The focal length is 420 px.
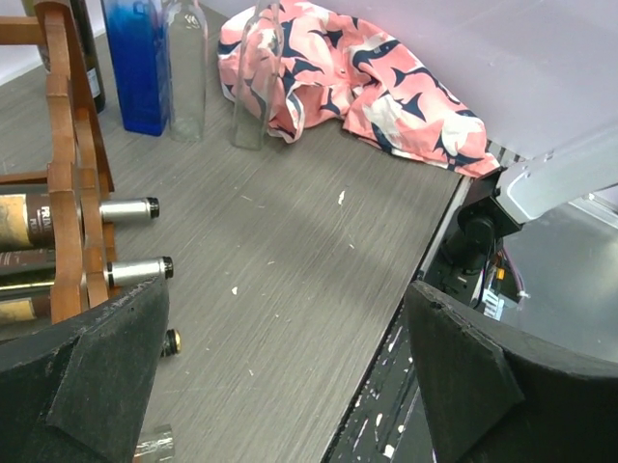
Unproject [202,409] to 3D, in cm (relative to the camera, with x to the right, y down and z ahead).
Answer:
(-11.6, 19.3, 44.5)

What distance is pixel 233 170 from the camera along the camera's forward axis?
2.116 ft

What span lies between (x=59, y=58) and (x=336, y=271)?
401mm

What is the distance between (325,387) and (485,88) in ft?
1.961

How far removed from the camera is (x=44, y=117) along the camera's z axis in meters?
0.622

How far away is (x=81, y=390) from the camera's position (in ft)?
0.277

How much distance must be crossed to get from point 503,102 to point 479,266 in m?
0.344

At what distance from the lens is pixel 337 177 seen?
68.4 centimetres

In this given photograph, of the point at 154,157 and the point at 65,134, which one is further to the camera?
the point at 154,157

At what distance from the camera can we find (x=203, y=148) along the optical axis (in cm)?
65.7

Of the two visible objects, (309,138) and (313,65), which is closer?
(313,65)

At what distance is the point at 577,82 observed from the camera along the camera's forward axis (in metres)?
0.686

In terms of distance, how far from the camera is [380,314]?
0.560m

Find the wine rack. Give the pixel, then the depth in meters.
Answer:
(69,145), 0.306 meters

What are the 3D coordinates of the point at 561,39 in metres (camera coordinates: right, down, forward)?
(0.390, -0.298, 0.658)

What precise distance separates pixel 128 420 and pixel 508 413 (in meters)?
0.093

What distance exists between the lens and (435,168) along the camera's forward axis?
29.43 inches
